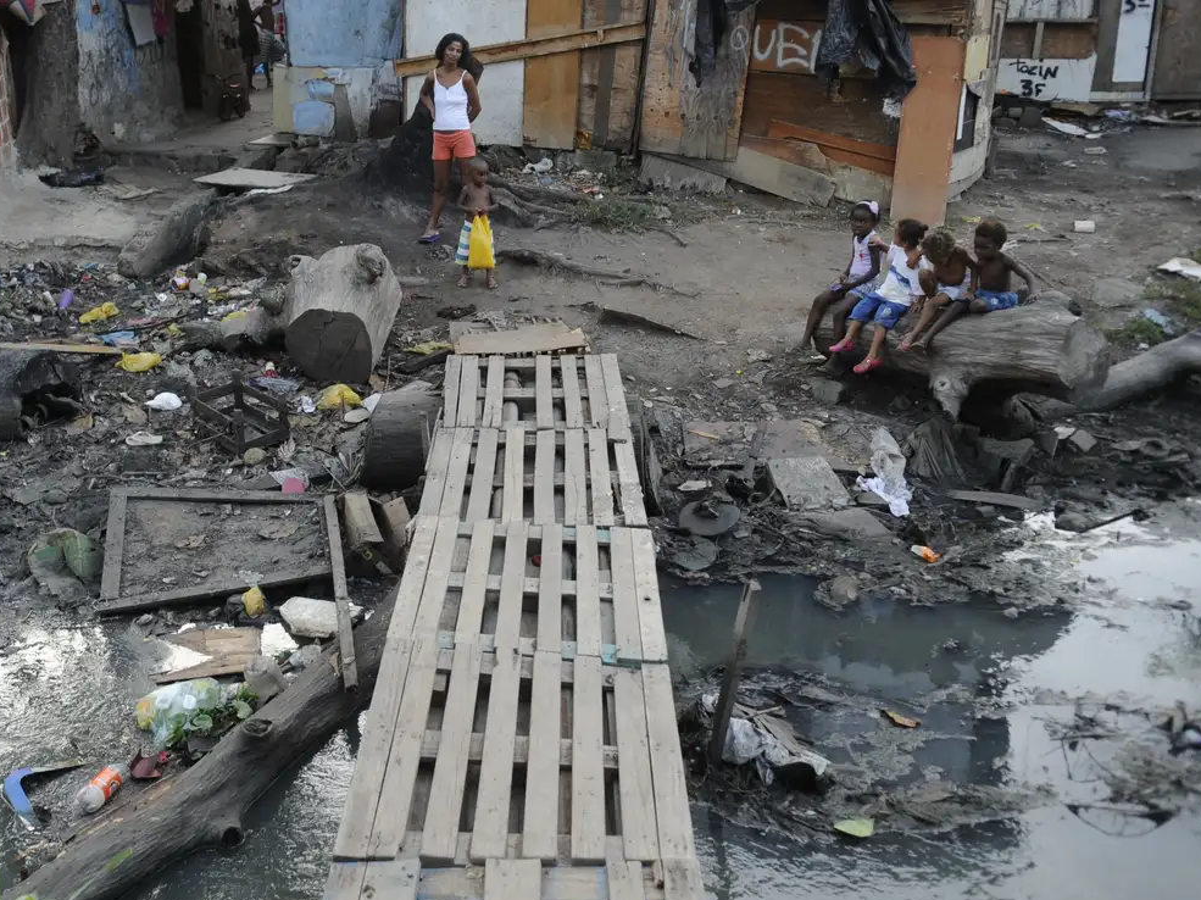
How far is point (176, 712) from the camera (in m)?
4.441
